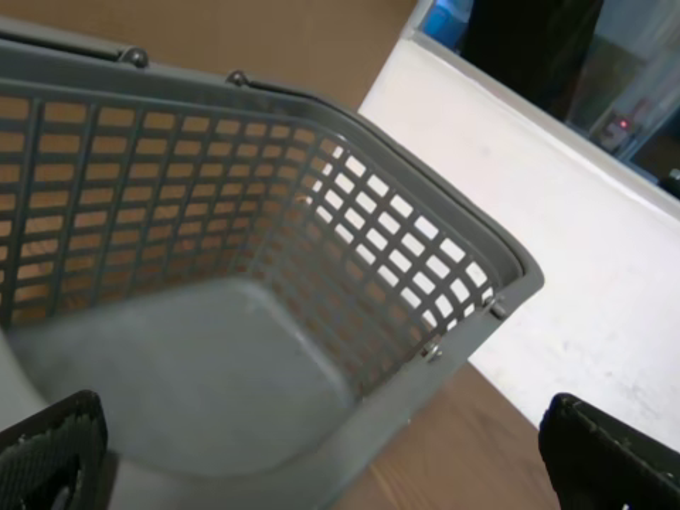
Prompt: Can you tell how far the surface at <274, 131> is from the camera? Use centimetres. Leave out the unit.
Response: 46.7

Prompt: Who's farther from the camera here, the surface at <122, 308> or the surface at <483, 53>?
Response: surface at <483, 53>

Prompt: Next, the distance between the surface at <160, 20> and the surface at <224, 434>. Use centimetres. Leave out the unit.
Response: 44.0

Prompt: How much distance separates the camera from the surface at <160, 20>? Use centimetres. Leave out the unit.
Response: 49.6

